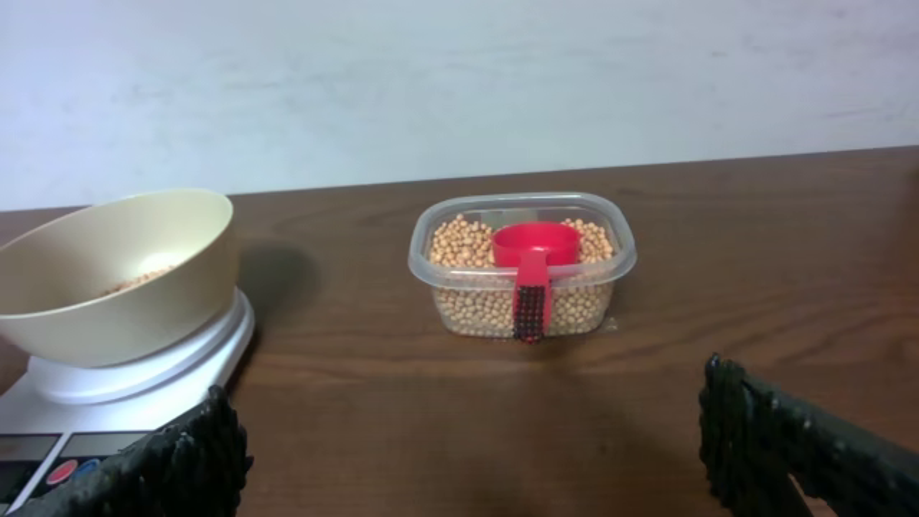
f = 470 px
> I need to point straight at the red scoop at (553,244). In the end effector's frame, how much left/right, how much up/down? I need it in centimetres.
7.2 centimetres right; 6.6 centimetres down
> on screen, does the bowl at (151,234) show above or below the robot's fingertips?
above
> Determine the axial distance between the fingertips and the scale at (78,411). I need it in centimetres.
15.6 centimetres
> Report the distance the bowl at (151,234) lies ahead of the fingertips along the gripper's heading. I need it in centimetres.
29.8 centimetres
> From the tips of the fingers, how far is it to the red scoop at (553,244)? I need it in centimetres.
26.8 centimetres
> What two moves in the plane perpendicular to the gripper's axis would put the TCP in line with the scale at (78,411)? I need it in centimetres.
24.4 centimetres left; 14.4 centimetres down
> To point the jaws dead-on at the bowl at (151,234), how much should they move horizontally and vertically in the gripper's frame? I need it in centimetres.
26.5 centimetres left; 7.8 centimetres down
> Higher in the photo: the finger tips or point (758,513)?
the finger tips
